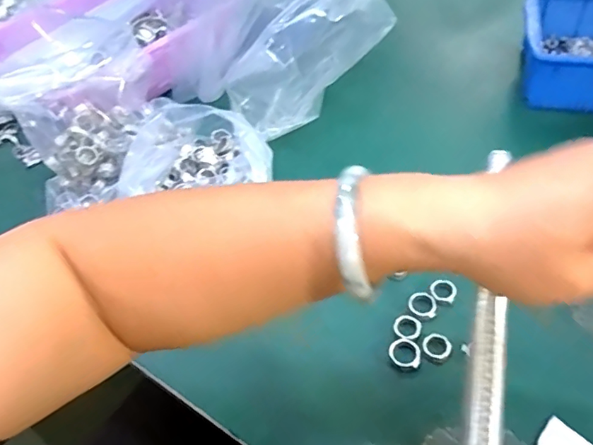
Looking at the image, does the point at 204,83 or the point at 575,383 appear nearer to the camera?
the point at 575,383

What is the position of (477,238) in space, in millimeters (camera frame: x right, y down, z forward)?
(75, 7, 194)

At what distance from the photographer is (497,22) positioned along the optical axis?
0.733 meters

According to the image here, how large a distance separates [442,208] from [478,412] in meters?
0.122

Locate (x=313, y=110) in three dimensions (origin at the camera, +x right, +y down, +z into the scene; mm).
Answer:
(20, -128, 553)

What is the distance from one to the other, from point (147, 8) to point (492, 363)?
0.674 meters

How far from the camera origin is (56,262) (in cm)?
25.3

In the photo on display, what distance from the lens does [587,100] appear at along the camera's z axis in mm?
532

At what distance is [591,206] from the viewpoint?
0.177m

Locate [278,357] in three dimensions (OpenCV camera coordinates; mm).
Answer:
(-13, 107, 388)

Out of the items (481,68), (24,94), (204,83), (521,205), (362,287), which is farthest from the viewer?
(481,68)

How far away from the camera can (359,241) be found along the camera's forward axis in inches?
8.44

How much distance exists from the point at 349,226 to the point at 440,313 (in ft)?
0.685

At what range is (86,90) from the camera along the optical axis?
51.6 centimetres

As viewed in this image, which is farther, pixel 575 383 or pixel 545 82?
pixel 545 82

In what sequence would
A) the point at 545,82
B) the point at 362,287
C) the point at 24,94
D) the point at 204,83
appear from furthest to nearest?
the point at 204,83
the point at 545,82
the point at 24,94
the point at 362,287

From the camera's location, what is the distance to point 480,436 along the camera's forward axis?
25.0 cm

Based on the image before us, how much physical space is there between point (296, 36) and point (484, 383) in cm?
34.8

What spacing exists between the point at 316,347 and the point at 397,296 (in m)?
0.078

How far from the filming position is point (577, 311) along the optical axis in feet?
1.205

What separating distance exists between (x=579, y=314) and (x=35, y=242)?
1.234 feet

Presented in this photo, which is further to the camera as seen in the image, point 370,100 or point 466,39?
point 466,39

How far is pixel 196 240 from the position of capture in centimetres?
24.8
